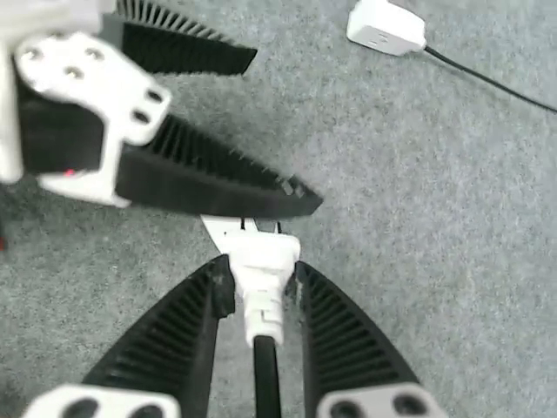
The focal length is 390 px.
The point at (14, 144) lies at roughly 4.1 in from the camera.
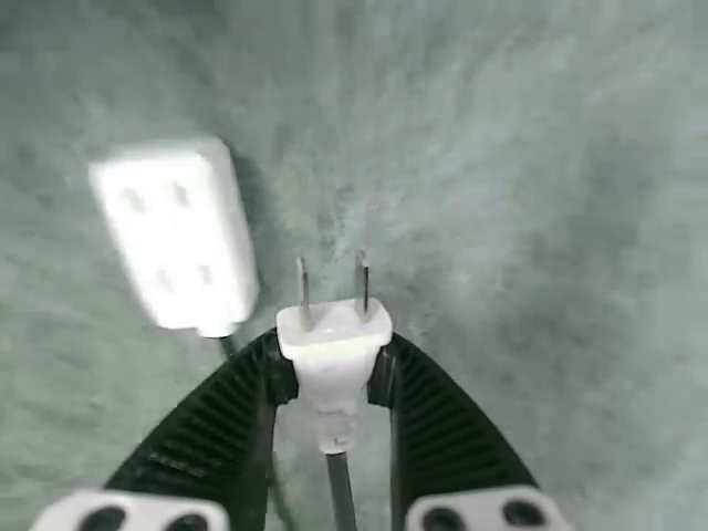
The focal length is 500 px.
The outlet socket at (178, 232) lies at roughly 5.7 in from the camera.
